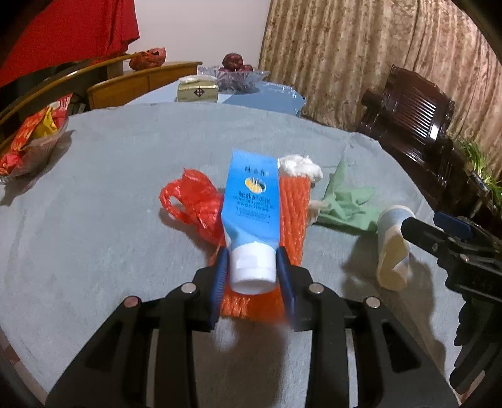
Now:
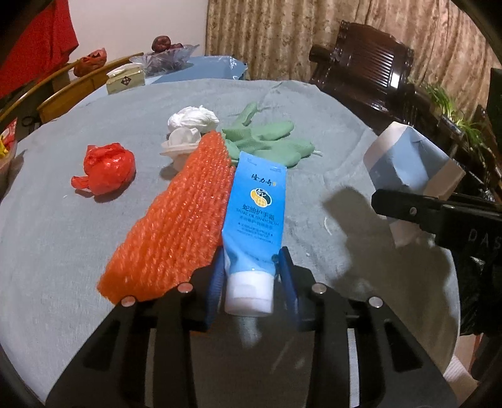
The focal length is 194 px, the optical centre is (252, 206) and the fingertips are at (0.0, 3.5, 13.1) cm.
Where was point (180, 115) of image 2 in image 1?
[292, 163]
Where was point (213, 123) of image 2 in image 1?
[318, 178]
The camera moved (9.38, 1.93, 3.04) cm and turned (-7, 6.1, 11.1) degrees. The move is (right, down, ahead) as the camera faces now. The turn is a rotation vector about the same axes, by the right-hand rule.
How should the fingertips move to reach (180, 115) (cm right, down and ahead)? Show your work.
In image 1: (292, 163)
Lens distortion: too large to triangulate
Estimated depth ≈ 19.3 cm
Right of the camera ≈ -8.3 cm
Down from the camera ≈ -10.4 cm
From the fingertips = (right, down, depth) - fingertips = (-8.3, -10.4, 19.3) - (0.0, 3.5, 13.1) = (-8.3, -13.9, 6.2) cm
If I closed now, would that point be between the fingertips? no
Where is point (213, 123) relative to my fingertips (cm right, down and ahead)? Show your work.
In image 1: (318, 178)
Lens distortion: too large to triangulate
Estimated depth ≈ 20.9 cm
Right of the camera ≈ -4.6 cm
Down from the camera ≈ -9.6 cm
From the fingertips = (right, down, depth) - fingertips = (-4.6, -9.6, 20.9) - (0.0, 3.5, 13.1) = (-4.6, -13.1, 7.8) cm
If I closed now, would that point be between the fingertips? no
